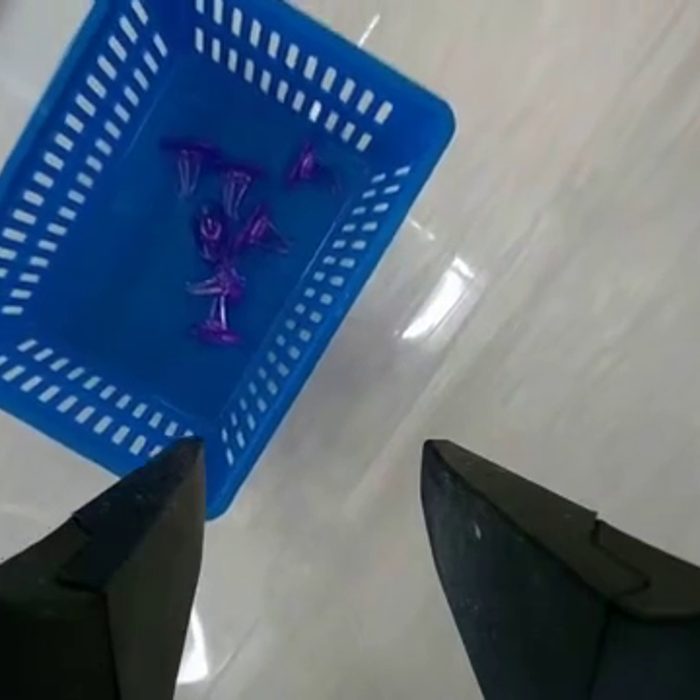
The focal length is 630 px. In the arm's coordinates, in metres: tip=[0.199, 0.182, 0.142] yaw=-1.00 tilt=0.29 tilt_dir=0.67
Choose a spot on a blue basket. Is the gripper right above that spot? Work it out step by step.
Blue basket: pixel (61, 317)
Going straight down, the gripper lands at: (300, 400)
Offset right in the picture ≈ -0.092 m
Offset up in the picture ≈ 0.026 m
Picture right, in the arm's axes = (cos(yaw), sin(yaw)) = (cos(-1.00), sin(-1.00)) = (0.540, -0.841)
Picture up, in the arm's axes = (-sin(yaw), cos(yaw)) = (0.841, 0.540)
Move = offset right × picture right + offset up × picture up = -0.092 × (0.540, -0.841) + 0.026 × (0.841, 0.540) = (-0.028, 0.091) m
New position = tip + move = (0.199, 0.182) + (-0.028, 0.091) = (0.171, 0.273) m
Distance to move = √((-0.028)² + 0.091²) = 0.095 m
Lined up (within 0.02 m)? 0.095 ≥ 0.02, so no
